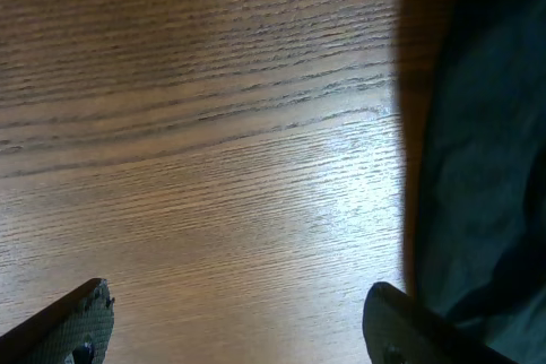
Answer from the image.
From the lens, the dark garment at [508, 249] is about 170 millimetres away.
Taken left-right from the claw, the dark garment at [508, 249] is located 127 millimetres right.
